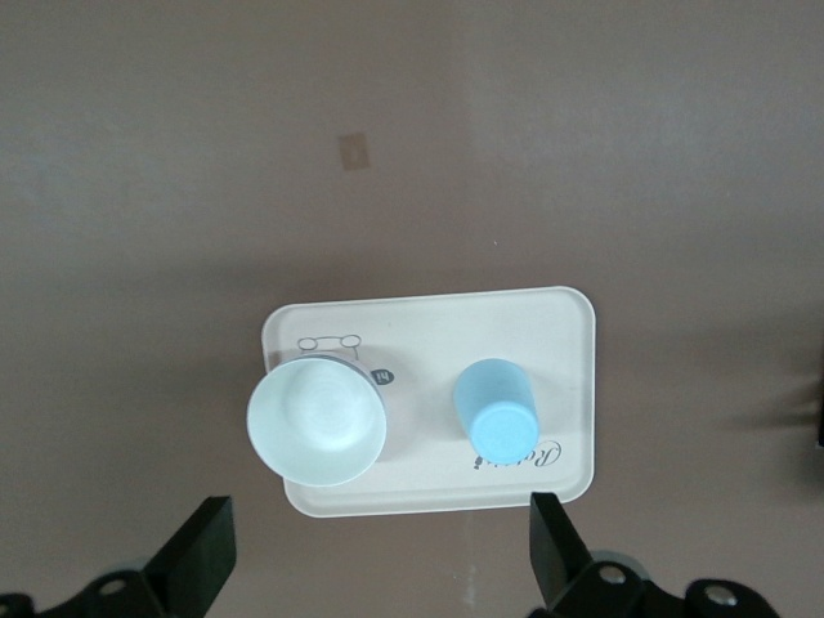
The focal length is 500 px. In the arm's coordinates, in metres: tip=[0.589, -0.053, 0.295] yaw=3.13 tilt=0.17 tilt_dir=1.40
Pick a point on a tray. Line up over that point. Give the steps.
Tray: pixel (425, 323)
Where the gripper would land: (413, 299)
Error right in the picture ≈ 0.010 m
Error up in the picture ≈ -0.023 m
Picture right, in the arm's axes = (cos(yaw), sin(yaw)) = (cos(3.13), sin(3.13)) = (-1.000, 0.012)
Picture up, in the arm's axes = (-sin(yaw), cos(yaw)) = (-0.012, -1.000)
Move = error right × picture right + error up × picture up = 0.010 × (-1.000, 0.012) + (-0.023) × (-0.012, -1.000) = (-0.010, 0.023) m
Goal = tip + move = (0.589, -0.053) + (-0.010, 0.023) = (0.579, -0.030) m
Length of the move = √((-0.010)² + 0.023²) = 0.025 m
Already lined up (within 0.02 m)? 0.025 ≥ 0.02, so no
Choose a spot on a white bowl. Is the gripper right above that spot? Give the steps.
White bowl: pixel (318, 421)
Where the gripper would land: (413, 299)
Error right in the picture ≈ -0.092 m
Error up in the picture ≈ -0.110 m
Picture right, in the arm's axes = (cos(yaw), sin(yaw)) = (cos(3.13), sin(3.13)) = (-1.000, 0.012)
Picture up, in the arm's axes = (-sin(yaw), cos(yaw)) = (-0.012, -1.000)
Move = error right × picture right + error up × picture up = -0.092 × (-1.000, 0.012) + (-0.110) × (-0.012, -1.000) = (0.093, 0.109) m
Goal = tip + move = (0.589, -0.053) + (0.093, 0.109) = (0.682, 0.056) m
Length of the move = √(0.093² + 0.109²) = 0.143 m
Lined up (within 0.02 m)? 0.143 ≥ 0.02, so no
